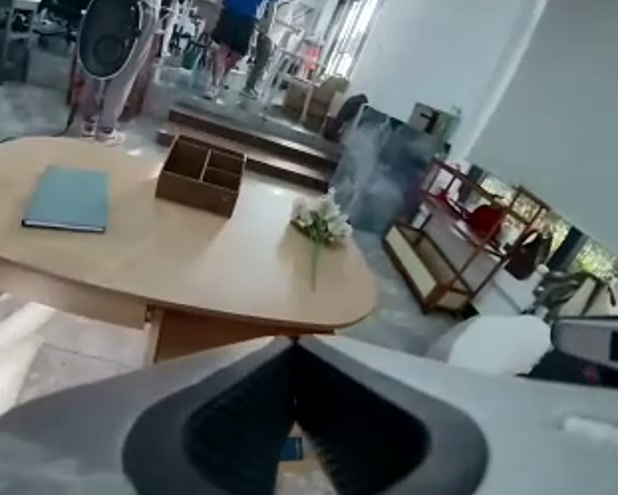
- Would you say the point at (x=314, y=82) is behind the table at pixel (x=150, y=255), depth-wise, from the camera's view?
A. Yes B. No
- A.
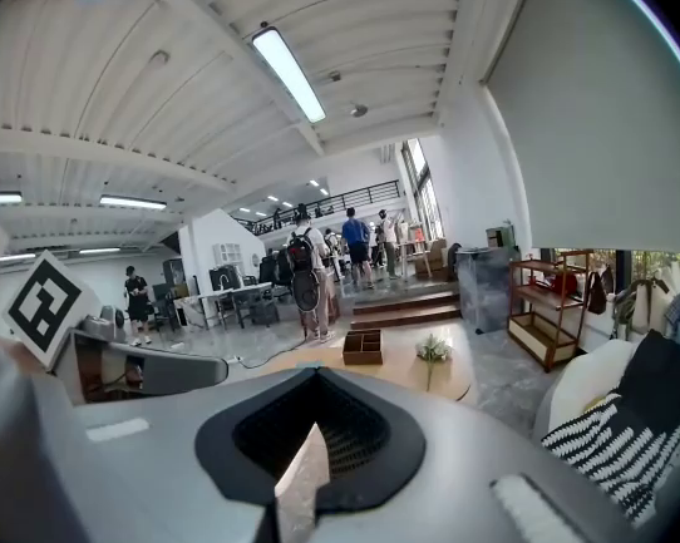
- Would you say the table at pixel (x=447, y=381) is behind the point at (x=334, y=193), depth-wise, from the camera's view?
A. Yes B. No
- B.
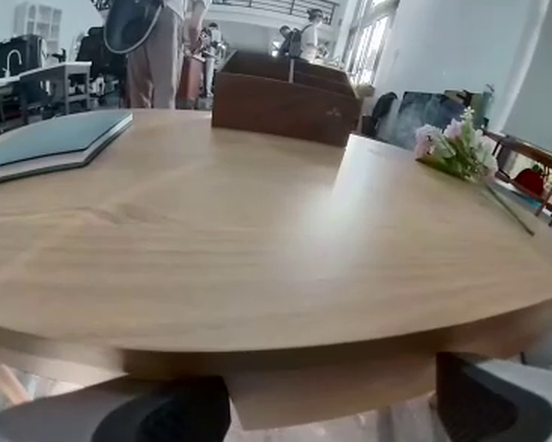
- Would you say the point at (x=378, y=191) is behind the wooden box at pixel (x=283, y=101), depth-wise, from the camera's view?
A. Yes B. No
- B.
